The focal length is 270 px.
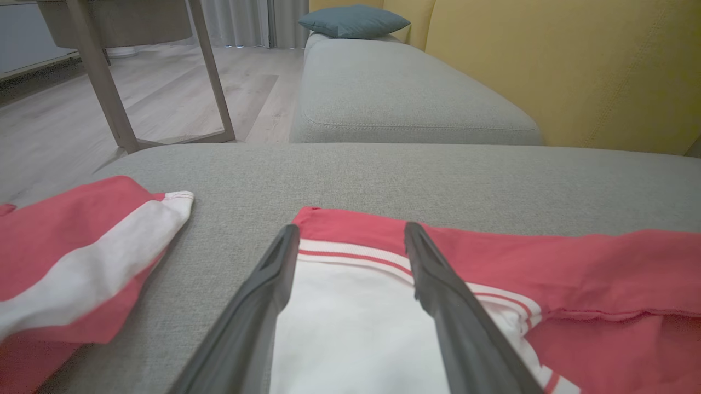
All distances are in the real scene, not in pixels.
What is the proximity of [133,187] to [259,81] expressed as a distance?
6.737 feet

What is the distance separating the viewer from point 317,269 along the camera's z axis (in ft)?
0.564

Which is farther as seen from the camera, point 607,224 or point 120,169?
point 120,169

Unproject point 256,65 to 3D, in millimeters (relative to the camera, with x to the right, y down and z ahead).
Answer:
(-847, -1293, 2378)

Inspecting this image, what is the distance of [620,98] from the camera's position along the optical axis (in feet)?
1.591

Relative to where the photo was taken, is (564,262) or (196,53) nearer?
(564,262)

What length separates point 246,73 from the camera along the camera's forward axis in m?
2.134

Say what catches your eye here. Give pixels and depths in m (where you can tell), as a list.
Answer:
- blue pillow (353, 20): 1.388 m
- yellow backrest (574, 66): 0.546 m
- wooden table leg (213, 70)

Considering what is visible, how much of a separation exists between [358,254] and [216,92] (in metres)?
1.128

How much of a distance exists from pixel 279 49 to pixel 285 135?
2.518 metres

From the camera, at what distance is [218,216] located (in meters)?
0.230

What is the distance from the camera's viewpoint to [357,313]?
154 mm

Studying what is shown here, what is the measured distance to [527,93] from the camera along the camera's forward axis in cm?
67.8

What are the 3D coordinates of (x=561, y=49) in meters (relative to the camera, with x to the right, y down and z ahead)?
(0.474, -0.360, 0.579)

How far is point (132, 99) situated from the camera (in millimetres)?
1538

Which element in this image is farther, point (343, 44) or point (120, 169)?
point (343, 44)

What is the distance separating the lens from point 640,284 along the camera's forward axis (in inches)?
6.29

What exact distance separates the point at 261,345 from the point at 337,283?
0.327 feet
